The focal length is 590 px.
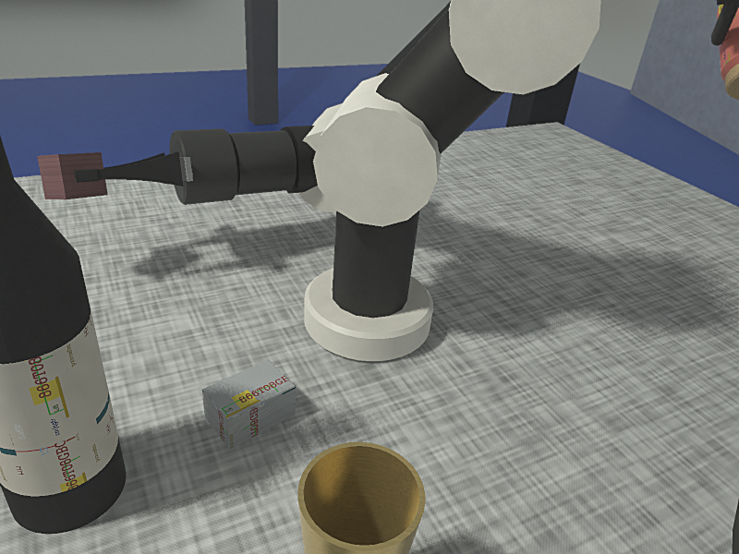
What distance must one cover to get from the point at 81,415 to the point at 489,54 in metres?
0.36

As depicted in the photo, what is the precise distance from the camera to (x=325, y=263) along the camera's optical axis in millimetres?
712

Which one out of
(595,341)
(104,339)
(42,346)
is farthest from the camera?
(595,341)

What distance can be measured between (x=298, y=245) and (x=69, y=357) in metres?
0.42

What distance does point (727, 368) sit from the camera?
60.2cm

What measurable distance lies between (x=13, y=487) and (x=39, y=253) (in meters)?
0.17

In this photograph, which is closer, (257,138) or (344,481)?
(344,481)

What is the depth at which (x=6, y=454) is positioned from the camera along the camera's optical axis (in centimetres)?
35.3

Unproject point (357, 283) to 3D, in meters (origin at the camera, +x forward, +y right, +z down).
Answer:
(0.550, -0.011, 0.006)

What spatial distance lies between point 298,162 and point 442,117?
0.791 feet

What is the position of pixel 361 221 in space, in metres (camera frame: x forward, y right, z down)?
(0.496, -0.007, -0.047)

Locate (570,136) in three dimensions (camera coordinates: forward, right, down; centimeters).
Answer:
(120.0, 40.9, -28.7)

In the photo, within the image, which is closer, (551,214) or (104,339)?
(104,339)

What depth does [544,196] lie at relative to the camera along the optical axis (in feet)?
3.06

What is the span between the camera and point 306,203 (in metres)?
0.84

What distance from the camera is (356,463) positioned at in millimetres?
340

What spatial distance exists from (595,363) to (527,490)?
19.0 cm

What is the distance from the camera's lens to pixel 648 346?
0.62 meters

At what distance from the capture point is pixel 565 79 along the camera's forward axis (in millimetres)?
1592

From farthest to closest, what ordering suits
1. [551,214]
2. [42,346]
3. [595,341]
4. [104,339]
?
[551,214] → [595,341] → [104,339] → [42,346]

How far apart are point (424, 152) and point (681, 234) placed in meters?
0.58

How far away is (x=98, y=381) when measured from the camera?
37.1 centimetres
